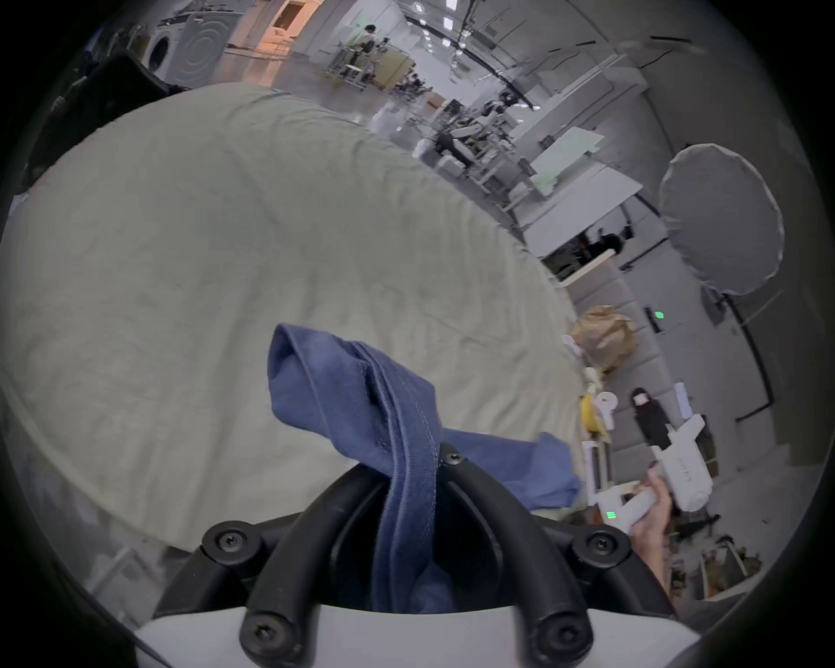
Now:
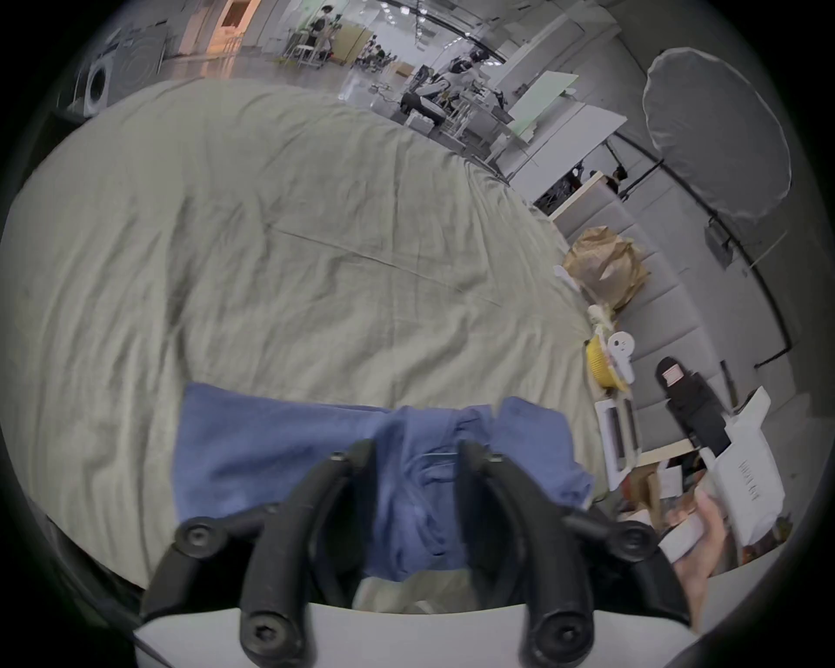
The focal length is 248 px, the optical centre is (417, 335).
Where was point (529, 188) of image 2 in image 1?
[543, 243]
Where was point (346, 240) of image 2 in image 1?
[459, 323]
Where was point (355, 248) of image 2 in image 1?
[465, 330]
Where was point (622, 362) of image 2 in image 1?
[606, 413]
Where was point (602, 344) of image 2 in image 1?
[592, 399]
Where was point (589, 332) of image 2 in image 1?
[584, 389]
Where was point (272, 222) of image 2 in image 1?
[420, 304]
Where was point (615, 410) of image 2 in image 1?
[596, 449]
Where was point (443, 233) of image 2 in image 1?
[502, 315]
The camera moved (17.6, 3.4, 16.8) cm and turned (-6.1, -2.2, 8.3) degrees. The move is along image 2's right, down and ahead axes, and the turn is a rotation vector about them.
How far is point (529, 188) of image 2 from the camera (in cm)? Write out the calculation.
In image 1: (543, 243)
Lens distortion: too large to triangulate
Estimated depth ≈ 248.4 cm
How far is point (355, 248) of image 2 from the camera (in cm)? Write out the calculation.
In image 1: (465, 330)
Lens distortion: small
With the camera's turn undone = (465, 330) rotated by (6.1, 2.2, -8.3) degrees = (472, 296)
Disparity in x = 472 - 355 = 117 px
Pixels from centre = 472 - 417 = 55 px
Depth = (focal length · move right - pixels from centre · move ahead) / disparity = (248 · 17.6 - 55 · 16.8) / 117 = (4364.8 - 924) / 117 = 3440.8 / 117 = 29.4 cm
